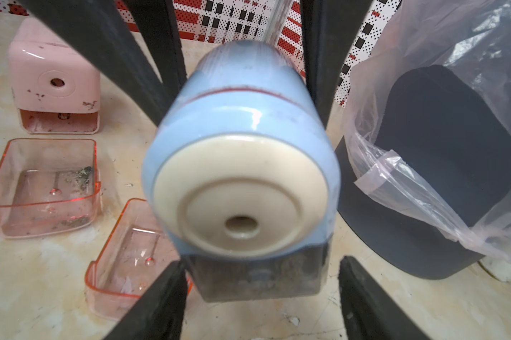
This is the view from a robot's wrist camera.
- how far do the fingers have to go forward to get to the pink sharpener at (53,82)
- 12.4 cm
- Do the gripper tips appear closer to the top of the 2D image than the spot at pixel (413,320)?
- Yes
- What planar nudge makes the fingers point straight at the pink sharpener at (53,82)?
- Left by 16.5 cm; up by 4.2 cm
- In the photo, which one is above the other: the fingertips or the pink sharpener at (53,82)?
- The pink sharpener at (53,82)
